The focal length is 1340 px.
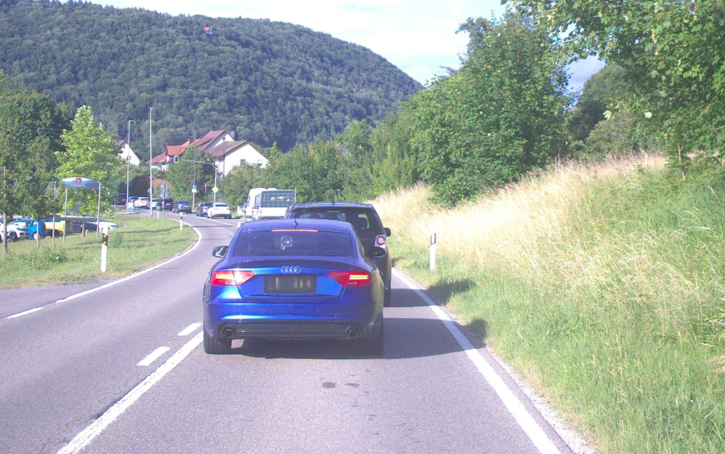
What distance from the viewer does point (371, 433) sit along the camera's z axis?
29.6 ft

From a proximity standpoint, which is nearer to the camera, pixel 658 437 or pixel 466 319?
pixel 658 437

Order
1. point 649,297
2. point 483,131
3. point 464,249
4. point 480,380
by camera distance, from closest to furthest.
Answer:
point 480,380
point 649,297
point 464,249
point 483,131

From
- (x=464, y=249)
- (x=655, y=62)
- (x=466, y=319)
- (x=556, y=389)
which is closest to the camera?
(x=556, y=389)

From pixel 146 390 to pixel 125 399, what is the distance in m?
0.47

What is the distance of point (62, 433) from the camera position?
9001 mm

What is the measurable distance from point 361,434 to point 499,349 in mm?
5989

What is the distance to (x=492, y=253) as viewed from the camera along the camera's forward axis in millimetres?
28829

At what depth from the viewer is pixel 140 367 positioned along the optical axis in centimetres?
1256

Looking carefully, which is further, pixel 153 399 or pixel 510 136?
pixel 510 136

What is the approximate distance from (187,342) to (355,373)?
3.12 m

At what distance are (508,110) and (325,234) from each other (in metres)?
40.1

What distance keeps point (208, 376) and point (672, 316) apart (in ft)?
16.9

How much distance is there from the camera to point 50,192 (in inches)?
2110

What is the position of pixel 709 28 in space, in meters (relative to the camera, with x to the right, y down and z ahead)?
(5.54, -3.14, 21.34)

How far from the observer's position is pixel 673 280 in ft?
55.9

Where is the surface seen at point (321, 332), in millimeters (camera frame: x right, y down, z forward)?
(-380, 983, 12618)

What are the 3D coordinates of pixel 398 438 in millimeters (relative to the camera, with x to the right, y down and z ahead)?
(239, 1388, 8864)

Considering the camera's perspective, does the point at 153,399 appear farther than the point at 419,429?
Yes

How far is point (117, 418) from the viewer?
965cm

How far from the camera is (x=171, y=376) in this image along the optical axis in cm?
1193

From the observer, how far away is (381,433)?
357 inches

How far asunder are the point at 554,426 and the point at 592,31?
14.1m
